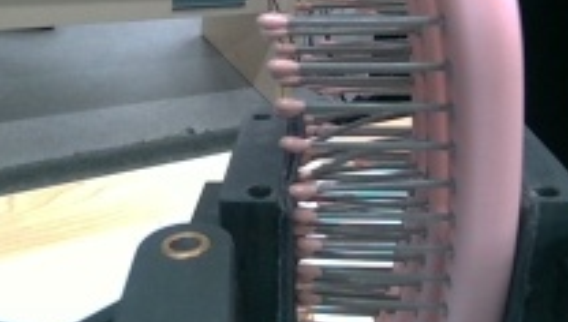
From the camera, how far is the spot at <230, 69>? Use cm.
208.2
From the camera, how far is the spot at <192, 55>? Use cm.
211.4
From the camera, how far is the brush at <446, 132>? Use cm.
7.6
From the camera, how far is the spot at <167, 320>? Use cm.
6.3
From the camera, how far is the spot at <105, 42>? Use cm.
210.3
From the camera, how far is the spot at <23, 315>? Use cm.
38.7
